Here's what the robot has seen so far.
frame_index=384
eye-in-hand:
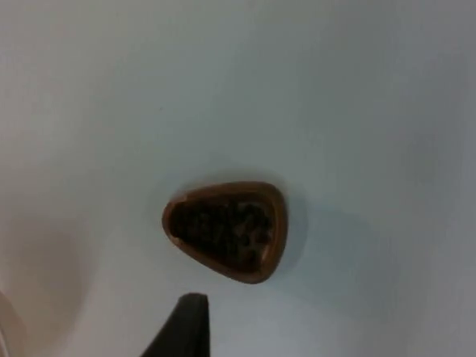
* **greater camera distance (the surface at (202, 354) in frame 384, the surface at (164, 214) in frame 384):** The surface at (164, 214) in frame 384.
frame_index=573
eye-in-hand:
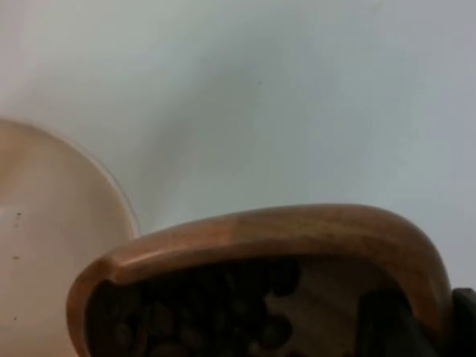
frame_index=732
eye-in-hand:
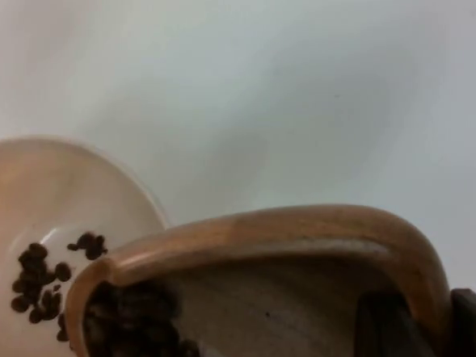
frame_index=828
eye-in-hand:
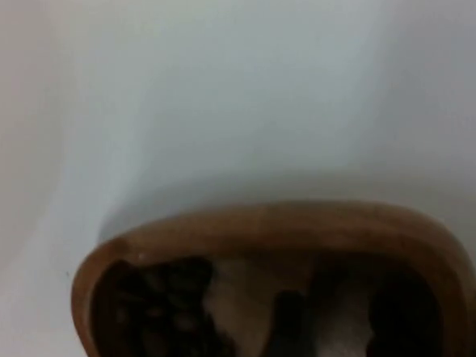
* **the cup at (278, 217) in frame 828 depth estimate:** 12.3 centimetres.
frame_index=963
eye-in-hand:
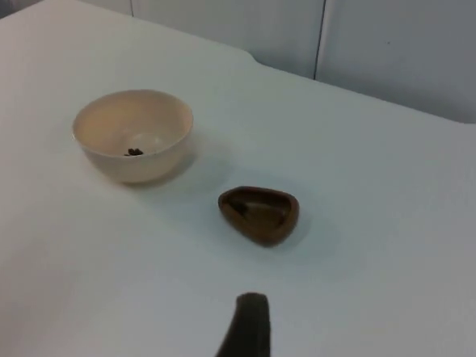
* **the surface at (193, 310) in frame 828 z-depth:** 13.6 centimetres.
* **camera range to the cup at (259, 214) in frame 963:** 56.8 centimetres.
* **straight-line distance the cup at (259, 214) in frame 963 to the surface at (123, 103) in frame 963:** 23.9 centimetres.
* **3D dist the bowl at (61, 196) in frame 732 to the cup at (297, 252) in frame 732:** 26.2 centimetres.
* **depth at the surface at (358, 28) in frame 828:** 11.7 centimetres.
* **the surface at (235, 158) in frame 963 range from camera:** 65.5 centimetres.
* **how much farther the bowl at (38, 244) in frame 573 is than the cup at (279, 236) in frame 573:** 21.5 centimetres.
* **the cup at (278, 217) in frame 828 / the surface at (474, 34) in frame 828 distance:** 6.1 centimetres.
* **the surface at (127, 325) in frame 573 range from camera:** 13.5 centimetres.
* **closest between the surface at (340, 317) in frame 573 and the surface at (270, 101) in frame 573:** The surface at (340, 317) in frame 573.
